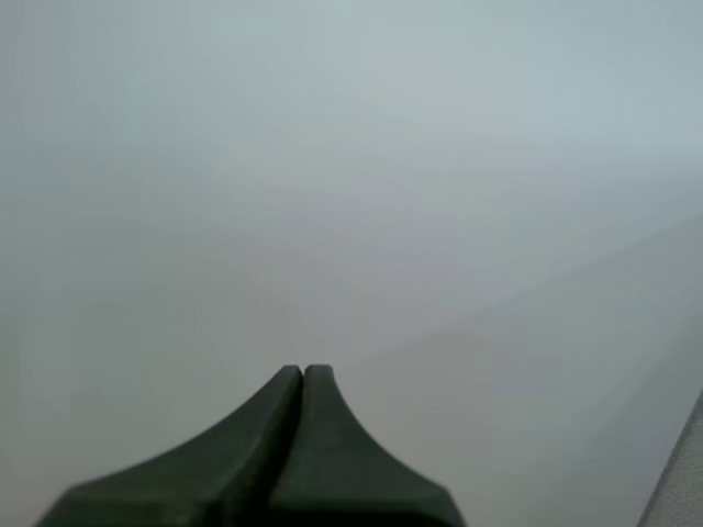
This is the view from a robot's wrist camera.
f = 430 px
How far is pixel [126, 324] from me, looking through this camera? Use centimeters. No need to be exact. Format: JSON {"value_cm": 39}
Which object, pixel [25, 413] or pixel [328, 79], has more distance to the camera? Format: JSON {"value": "pixel [25, 413]"}
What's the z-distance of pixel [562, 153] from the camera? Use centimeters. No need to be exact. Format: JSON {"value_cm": 36}
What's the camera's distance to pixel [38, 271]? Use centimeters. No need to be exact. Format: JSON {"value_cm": 37}
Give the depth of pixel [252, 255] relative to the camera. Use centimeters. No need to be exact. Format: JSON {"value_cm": 37}
